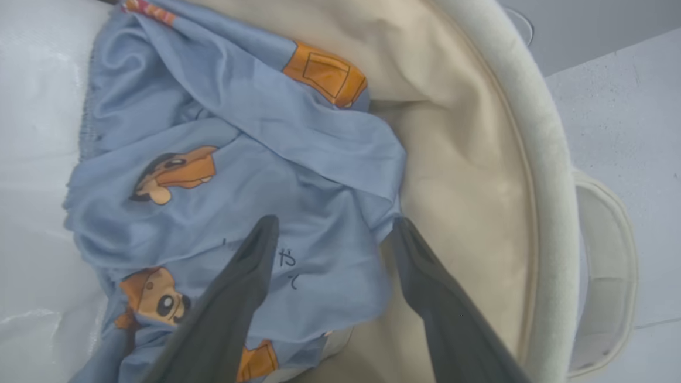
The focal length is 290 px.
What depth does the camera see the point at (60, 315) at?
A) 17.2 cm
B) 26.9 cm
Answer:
A)
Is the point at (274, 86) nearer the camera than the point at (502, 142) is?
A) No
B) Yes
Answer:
A)
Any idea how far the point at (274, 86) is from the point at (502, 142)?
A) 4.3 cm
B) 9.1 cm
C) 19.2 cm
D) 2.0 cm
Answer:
B)
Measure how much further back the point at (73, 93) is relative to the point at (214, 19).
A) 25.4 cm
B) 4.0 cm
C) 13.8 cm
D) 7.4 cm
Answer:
B)
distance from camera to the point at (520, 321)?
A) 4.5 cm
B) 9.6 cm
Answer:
B)
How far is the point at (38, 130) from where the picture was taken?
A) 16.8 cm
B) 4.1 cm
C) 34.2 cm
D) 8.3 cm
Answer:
A)
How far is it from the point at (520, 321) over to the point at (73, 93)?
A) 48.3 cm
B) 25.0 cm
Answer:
B)
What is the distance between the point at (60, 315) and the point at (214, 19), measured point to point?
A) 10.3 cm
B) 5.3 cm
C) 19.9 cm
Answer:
C)
